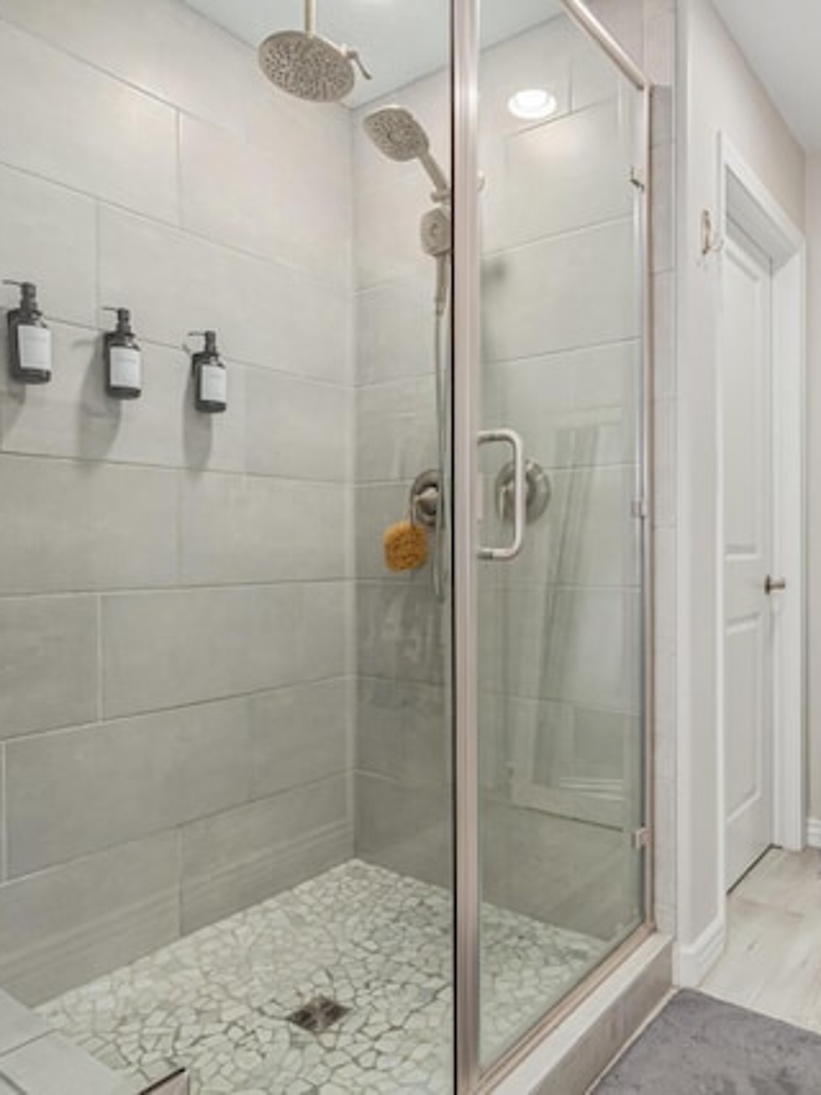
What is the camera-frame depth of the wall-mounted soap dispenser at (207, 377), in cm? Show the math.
Edge pixels: (208, 330), (210, 414)
True size across the line of sight ≈ 15.0 cm
Size in pixels = √((210 − 208)² + (414 − 330)²) = 84 px
Focal length ≈ 780 px
Depth = focal length × true size ÷ size in pixels = 780 × 15.0 ÷ 84 = 139.3 cm
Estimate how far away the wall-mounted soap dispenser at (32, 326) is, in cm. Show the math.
Edge pixels: (26, 281), (29, 384)
True size across the line of sight ≈ 16.4 cm
Size in pixels = √((29 − 26)² + (384 − 281)²) = 103 px
Depth = focal length × true size ÷ size in pixels = 780 × 16.4 ÷ 103 = 124.2 cm
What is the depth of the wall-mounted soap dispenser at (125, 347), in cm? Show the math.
Edge pixels: (120, 306), (124, 400)
True size across the line of sight ≈ 15.9 cm
Size in pixels = √((124 − 120)² + (400 − 306)²) = 94 px
Depth = focal length × true size ÷ size in pixels = 780 × 15.9 ÷ 94 = 131.9 cm
